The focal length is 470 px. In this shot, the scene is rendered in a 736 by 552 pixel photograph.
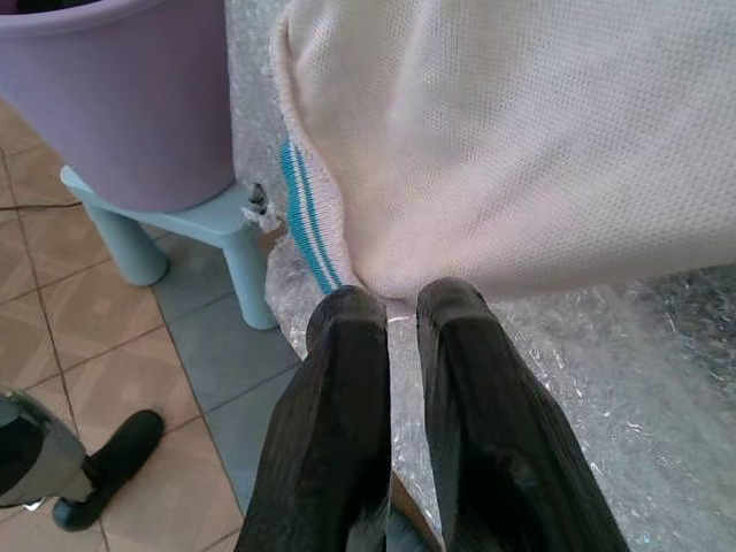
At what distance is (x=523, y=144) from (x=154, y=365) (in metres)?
0.874

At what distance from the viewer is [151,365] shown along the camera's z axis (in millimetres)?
845

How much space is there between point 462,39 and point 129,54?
38.8 centimetres

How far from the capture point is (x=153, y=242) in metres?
0.891

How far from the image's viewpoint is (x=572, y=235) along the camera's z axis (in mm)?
88

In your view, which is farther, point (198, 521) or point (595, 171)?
point (198, 521)

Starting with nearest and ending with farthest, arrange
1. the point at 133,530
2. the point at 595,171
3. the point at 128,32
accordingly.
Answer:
1. the point at 595,171
2. the point at 128,32
3. the point at 133,530

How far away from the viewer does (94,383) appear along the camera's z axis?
2.737 ft

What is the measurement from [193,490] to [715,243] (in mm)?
820

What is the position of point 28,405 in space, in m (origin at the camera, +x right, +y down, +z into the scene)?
(-0.346, 0.139, 0.472)

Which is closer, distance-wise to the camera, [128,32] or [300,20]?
[300,20]

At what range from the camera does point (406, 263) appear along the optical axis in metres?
0.112

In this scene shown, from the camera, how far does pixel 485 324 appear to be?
75mm

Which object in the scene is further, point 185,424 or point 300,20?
point 185,424

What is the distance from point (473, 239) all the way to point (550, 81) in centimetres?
4.0

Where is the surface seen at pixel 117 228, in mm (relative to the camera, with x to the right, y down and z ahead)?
(-442, -73, 818)

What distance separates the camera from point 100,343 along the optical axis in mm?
868

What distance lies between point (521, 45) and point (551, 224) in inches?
1.87

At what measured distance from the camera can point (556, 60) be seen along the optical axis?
103mm

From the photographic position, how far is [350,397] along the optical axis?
0.063 meters

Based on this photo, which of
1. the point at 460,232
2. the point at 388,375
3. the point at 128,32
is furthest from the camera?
the point at 128,32

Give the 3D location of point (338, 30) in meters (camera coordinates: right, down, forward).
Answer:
(-0.008, -0.066, 0.127)

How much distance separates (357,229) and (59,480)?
0.623 meters
